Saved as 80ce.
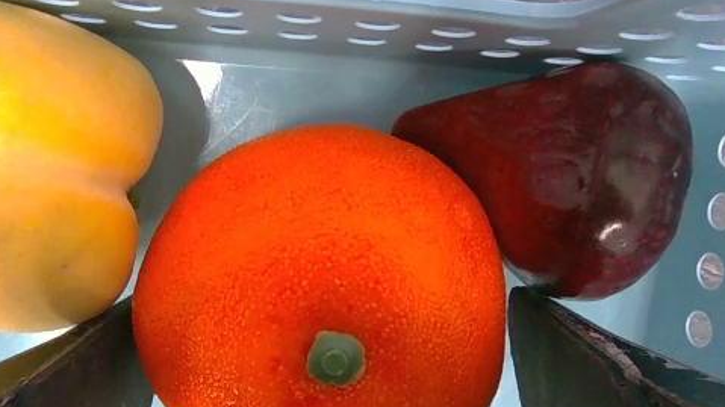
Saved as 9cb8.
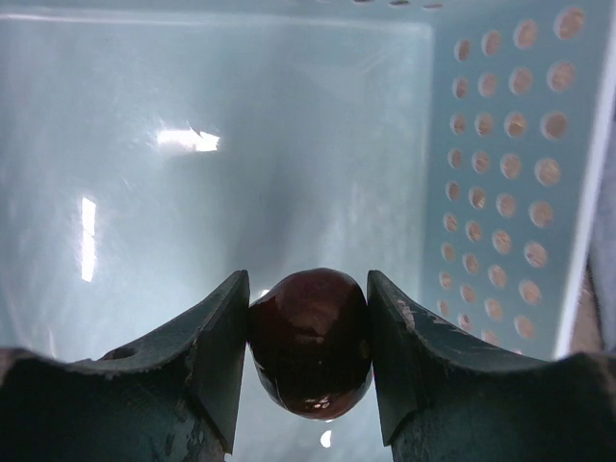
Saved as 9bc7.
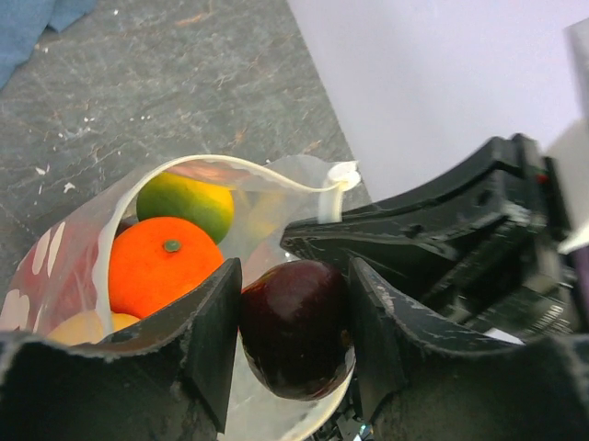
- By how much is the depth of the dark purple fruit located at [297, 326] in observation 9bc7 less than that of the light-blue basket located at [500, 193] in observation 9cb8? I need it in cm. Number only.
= 2.8
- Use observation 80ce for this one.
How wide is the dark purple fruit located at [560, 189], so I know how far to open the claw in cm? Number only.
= 4.3
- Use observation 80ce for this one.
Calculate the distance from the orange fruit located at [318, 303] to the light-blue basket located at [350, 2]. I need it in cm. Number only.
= 5.0
